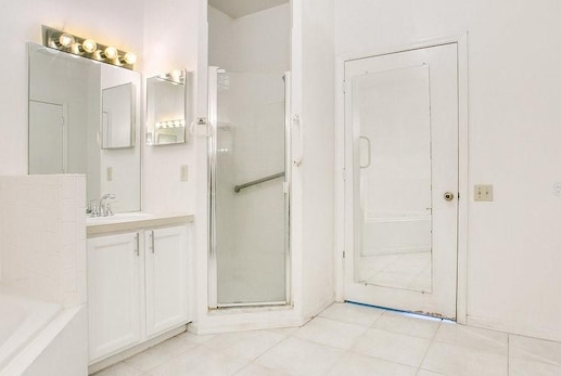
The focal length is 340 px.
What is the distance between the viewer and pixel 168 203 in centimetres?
247

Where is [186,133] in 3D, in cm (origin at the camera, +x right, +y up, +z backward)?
(-66, 38, -237)

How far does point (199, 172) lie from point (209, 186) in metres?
0.14

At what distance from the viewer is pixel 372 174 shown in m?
2.90

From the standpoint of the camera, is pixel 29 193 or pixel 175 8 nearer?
pixel 29 193

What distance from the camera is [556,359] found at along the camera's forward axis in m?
2.03

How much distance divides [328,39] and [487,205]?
70.7 inches

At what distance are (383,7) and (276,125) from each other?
1327mm

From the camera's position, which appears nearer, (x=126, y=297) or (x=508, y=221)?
(x=126, y=297)

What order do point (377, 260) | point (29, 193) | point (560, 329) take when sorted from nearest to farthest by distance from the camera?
1. point (29, 193)
2. point (560, 329)
3. point (377, 260)

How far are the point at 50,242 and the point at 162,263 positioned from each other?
0.69 meters

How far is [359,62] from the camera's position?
115 inches

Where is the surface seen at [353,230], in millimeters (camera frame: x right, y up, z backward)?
(624, -364, -2976)

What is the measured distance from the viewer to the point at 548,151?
2280 mm

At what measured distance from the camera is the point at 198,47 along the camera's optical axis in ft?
7.67

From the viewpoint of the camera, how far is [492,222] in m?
2.44

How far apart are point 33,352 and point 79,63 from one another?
182cm

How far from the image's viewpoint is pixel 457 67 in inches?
100

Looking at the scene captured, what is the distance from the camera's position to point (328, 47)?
2917 mm

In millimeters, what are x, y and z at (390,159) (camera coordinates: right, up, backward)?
(889, 230, -2820)

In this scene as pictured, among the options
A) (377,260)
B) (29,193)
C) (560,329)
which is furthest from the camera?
(377,260)

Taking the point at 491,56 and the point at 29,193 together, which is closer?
the point at 29,193

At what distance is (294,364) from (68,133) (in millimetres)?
1984
